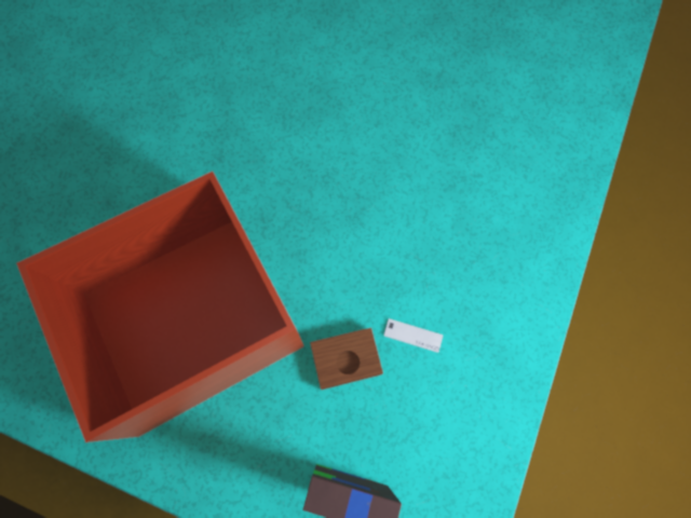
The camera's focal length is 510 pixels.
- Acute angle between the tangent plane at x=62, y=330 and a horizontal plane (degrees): 90
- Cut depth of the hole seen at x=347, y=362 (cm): 1.1
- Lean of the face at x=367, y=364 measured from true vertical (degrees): 90
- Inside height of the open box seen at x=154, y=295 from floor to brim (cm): 12.4
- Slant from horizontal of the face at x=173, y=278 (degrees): 0
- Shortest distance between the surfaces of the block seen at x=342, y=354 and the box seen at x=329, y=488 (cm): 8.0
